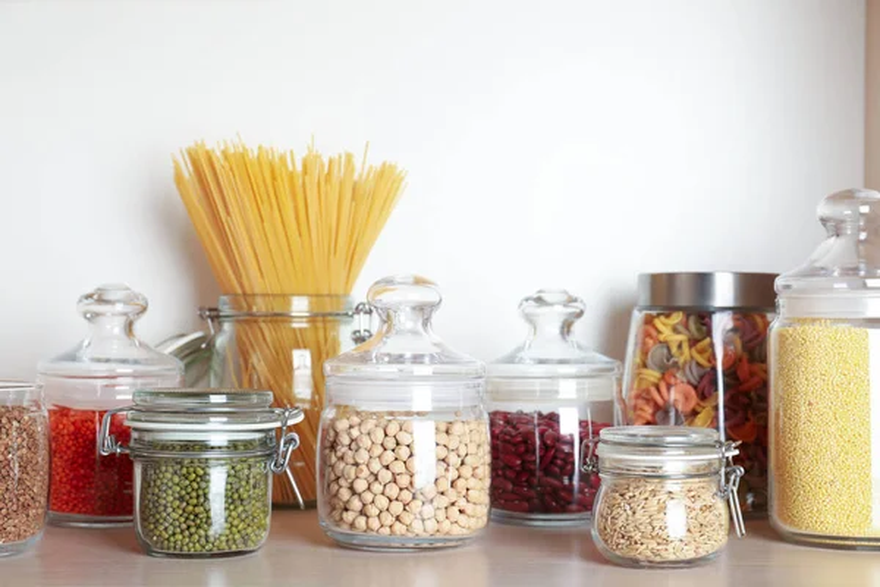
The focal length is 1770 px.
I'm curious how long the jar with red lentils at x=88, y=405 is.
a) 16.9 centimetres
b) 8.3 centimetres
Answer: a
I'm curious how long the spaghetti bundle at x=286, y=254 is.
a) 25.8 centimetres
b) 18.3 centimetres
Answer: a
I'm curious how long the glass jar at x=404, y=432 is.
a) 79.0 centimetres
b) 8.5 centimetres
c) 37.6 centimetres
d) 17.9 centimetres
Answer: d
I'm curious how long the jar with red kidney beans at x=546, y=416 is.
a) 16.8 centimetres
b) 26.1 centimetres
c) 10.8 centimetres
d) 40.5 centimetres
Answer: a
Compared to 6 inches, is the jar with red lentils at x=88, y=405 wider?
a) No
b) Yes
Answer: a
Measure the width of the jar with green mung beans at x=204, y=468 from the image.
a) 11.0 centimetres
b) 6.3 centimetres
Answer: a
